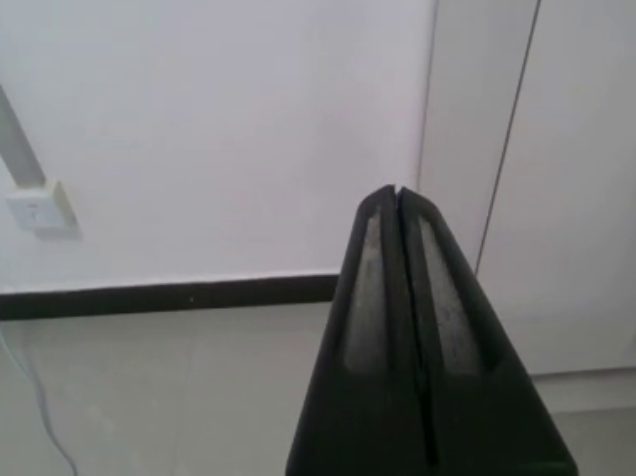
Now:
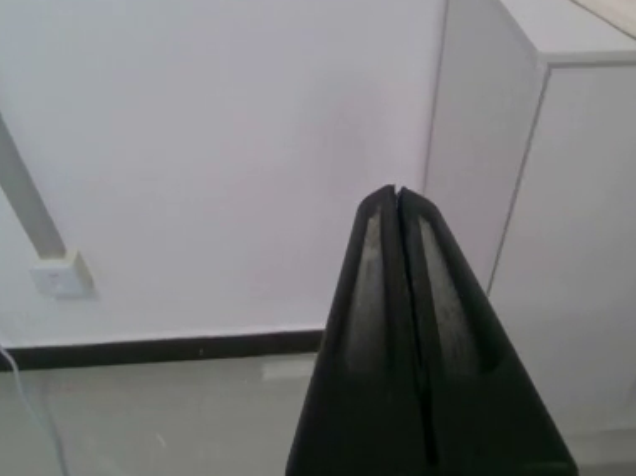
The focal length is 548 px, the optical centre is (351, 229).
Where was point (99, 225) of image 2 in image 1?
[80, 150]
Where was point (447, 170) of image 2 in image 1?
[449, 70]
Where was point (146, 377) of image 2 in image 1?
[135, 327]
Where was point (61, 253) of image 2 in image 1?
[40, 182]
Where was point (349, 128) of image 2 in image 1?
[344, 36]
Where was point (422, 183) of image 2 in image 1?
[422, 102]
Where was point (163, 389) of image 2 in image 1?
[152, 339]
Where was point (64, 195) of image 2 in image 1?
[42, 114]
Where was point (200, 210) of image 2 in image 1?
[187, 133]
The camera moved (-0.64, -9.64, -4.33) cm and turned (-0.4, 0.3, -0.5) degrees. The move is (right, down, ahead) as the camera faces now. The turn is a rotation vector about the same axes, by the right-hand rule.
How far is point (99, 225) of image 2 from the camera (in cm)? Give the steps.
Same point in image 1: (80, 150)
Lens distortion: small
Without the rotation = (80, 150) rotated by (0.4, -0.3, 0.5) degrees = (77, 143)
Disparity in y = 143 - 225 = -82 px
Pixels from centre = 143 - 229 = -86 px
Depth = (focal length × move down - pixels from centre × move ahead) / disparity = (548 × (-9.64) - (-86) × (-4.33)) / (-82) = (-5282.72 - 372.38) / (-82) = -5655.1 / (-82) = 69.0 cm
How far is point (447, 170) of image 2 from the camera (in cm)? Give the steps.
Same point in image 1: (449, 70)
Lens distortion: small
Without the rotation = (449, 70) rotated by (0.4, -0.3, 0.5) degrees = (448, 67)
Disparity in y = 67 - 170 = -103 px
Pixels from centre = 67 - 229 = -162 px
Depth = (focal length × move down - pixels from centre × move ahead) / disparity = (548 × (-9.64) - (-162) × (-4.33)) / (-103) = (-5282.72 - 701.46) / (-103) = -5984.18 / (-103) = 58.1 cm
